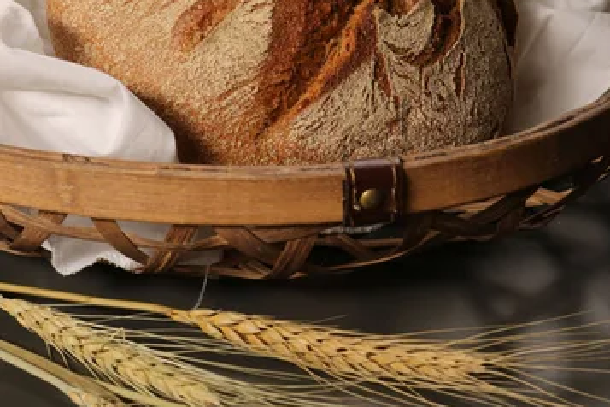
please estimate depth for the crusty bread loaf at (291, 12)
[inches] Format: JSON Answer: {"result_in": 34.7}
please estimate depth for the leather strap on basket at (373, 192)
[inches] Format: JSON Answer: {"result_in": 31.7}
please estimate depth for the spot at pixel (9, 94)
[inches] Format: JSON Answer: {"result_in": 34.4}
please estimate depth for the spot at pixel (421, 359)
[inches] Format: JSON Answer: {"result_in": 30.5}
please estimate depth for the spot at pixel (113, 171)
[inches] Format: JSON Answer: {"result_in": 31.5}
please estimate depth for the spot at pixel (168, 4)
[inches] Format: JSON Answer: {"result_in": 34.8}
